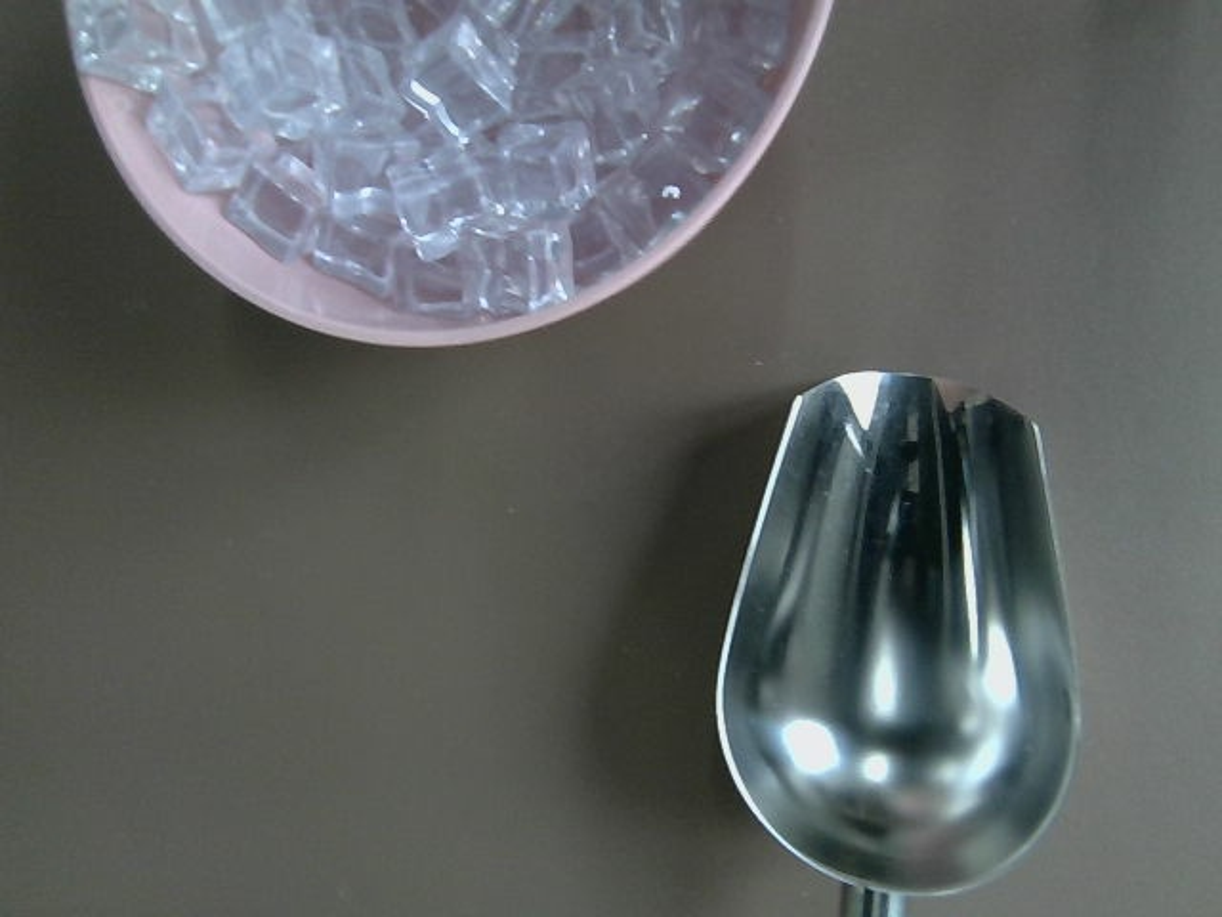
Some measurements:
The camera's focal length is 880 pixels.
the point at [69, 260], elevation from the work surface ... 0.0 inches.
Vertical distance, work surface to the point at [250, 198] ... 2.2 inches.
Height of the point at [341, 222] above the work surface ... 1.7 inches.
